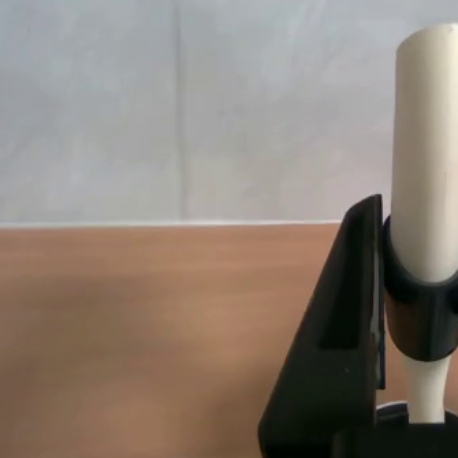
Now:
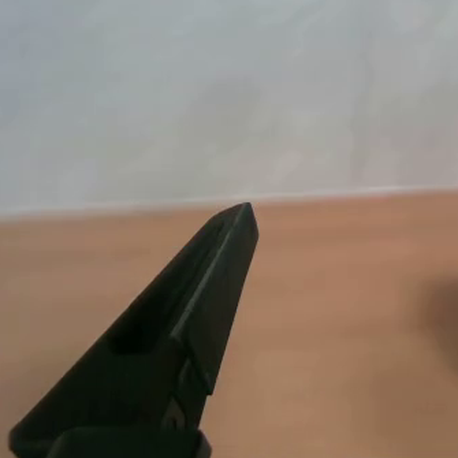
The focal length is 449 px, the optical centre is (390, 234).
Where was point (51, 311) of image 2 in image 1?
out of view
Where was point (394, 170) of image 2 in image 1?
[230, 198]
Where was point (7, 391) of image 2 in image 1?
out of view
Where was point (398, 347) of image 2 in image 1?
out of view
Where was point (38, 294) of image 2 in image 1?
out of view
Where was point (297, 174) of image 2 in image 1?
[83, 196]
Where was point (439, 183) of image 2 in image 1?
[294, 217]
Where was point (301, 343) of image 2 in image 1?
out of view
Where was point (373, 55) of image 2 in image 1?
[184, 49]
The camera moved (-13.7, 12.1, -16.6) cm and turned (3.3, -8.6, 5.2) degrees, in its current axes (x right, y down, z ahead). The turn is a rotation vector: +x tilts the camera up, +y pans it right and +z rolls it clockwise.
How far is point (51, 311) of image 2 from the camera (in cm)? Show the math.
Match in image 1: out of view, so can't triangulate
Estimated depth ≈ 51.4 cm
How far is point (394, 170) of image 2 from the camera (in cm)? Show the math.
Match in image 1: (230, 198)
Lens distortion: small
Corrected for the turn = (230, 198) rotated by (-3.3, 8.6, -5.2) degrees = (301, 236)
Parallax in x = 301 − 394 = -93 px
Pixels from centre = 301 − 390 = -89 px
Depth = (focal length × move right − pixels from centre × move ahead) ÷ parallax = (449 × (-13.7) − (-89) × (-16.6)) ÷ (-93) = (-6151.3 − 1477.4) ÷ (-93) = -7628.7 ÷ (-93) = 82.0 cm
